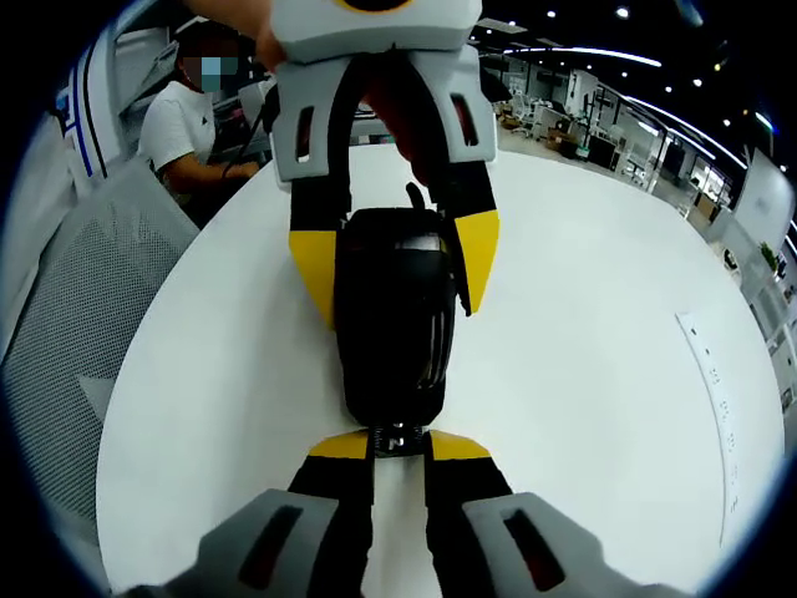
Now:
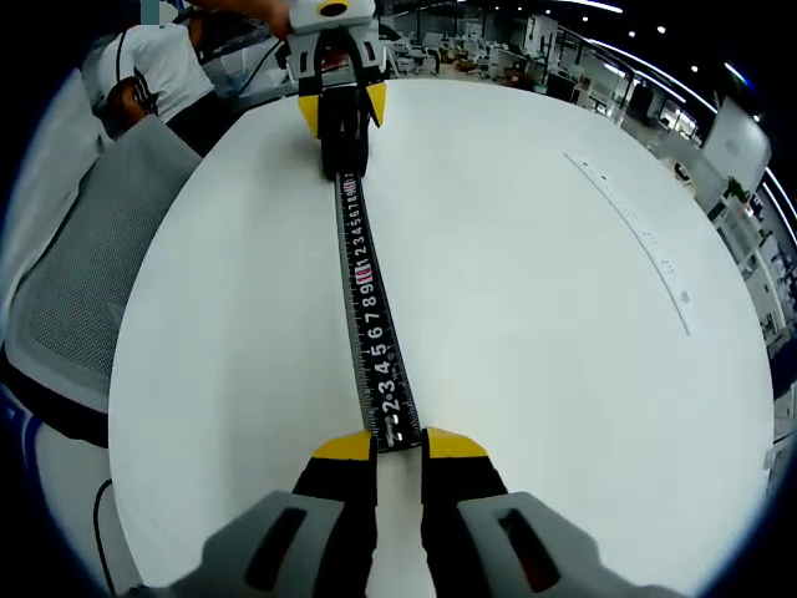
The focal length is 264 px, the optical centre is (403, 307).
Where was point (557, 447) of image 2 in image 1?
out of view
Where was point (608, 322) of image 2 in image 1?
out of view
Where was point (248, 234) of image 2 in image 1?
[231, 488]
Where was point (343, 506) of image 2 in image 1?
on the gripper
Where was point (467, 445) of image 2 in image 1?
on the gripper
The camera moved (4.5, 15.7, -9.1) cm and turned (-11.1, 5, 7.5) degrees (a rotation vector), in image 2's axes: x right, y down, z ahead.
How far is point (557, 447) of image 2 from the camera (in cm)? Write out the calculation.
Same point in image 1: out of view, so can't triangulate
Depth ≈ 12.0 cm
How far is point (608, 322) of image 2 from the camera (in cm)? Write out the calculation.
Same point in image 1: out of view, so can't triangulate
Depth ≈ 15.9 cm
